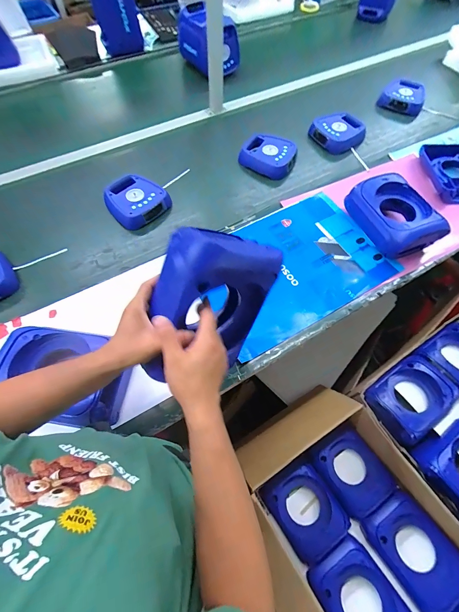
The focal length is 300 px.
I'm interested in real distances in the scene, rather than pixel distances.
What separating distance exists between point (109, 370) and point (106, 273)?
0.432 m

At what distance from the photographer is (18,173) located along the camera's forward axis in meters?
0.835

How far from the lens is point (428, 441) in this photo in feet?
2.648

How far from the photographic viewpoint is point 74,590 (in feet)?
0.564

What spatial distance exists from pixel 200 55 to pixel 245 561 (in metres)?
1.404

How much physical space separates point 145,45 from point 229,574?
1542 millimetres

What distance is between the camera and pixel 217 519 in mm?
306

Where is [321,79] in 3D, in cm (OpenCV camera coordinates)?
(34.2, -84.6, 110.5)

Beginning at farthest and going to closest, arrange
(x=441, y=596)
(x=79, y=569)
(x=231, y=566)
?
(x=441, y=596) > (x=231, y=566) > (x=79, y=569)

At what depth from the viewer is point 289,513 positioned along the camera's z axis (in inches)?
32.54

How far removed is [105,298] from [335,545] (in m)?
0.854

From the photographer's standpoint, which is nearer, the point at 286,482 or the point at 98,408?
the point at 98,408

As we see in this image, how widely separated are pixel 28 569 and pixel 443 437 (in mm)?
944

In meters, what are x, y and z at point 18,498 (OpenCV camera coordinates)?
(-0.162, 0.147, 0.226)

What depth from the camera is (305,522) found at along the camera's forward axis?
0.808 m

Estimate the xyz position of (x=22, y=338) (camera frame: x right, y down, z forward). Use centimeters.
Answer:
(-38.4, 6.0, 54.8)

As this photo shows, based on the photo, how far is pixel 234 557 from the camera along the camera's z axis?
0.948 ft

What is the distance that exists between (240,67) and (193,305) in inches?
45.63

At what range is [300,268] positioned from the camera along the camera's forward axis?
77.3cm

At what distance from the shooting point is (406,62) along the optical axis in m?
1.184

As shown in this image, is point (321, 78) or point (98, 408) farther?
point (321, 78)

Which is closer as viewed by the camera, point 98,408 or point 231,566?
point 231,566

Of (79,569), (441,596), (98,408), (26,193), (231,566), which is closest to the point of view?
(79,569)
